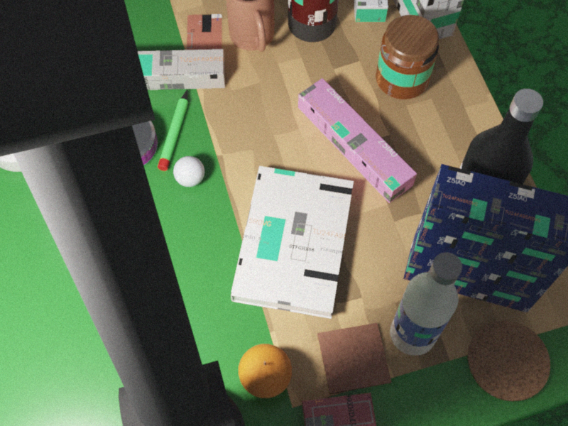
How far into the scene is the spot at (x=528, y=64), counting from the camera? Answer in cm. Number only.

217.6

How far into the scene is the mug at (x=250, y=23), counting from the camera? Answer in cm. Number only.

115.9

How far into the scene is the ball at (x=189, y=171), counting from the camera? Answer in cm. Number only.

107.8

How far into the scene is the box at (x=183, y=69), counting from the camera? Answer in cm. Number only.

115.6

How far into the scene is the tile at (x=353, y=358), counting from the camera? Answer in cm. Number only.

100.2

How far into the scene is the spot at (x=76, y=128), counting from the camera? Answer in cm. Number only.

44.7

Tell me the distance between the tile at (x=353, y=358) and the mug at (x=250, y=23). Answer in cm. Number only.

50.6

